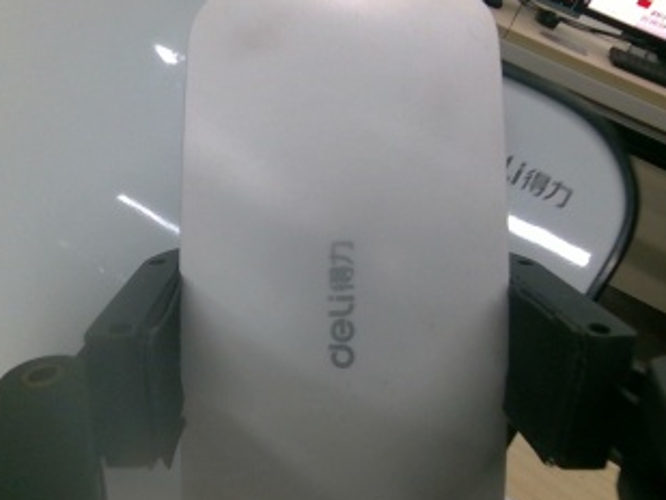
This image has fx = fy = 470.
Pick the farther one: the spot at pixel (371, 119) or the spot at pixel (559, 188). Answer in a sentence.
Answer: Seen from the camera, of the spot at pixel (371, 119) and the spot at pixel (559, 188) the further one is the spot at pixel (559, 188).
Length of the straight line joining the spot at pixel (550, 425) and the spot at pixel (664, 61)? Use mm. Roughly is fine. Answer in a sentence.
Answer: The spot at pixel (550, 425) and the spot at pixel (664, 61) are 1570 mm apart.
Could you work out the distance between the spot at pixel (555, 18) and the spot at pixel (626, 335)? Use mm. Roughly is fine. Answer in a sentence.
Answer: The spot at pixel (555, 18) and the spot at pixel (626, 335) are 1461 mm apart.
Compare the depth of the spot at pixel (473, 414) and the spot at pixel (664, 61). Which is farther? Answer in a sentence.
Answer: Ranking the spot at pixel (473, 414) and the spot at pixel (664, 61) by depth, the farther comes out as the spot at pixel (664, 61).
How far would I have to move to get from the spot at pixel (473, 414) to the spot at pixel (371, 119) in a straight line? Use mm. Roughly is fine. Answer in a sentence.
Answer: The estimated distance from the spot at pixel (371, 119) to the spot at pixel (473, 414) is 57 mm.
